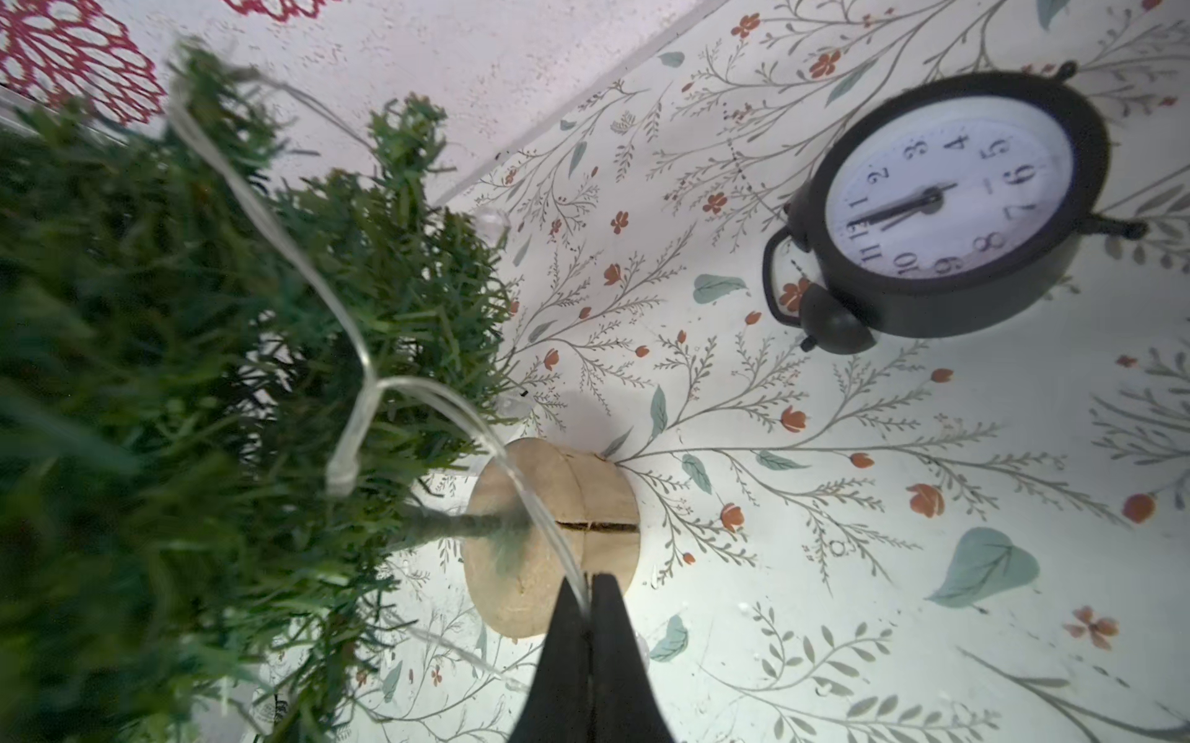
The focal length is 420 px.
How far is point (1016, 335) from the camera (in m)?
0.158
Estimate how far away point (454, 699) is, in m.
0.285
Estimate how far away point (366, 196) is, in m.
0.120
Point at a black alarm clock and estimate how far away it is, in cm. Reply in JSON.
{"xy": [939, 215], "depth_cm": 16.0}
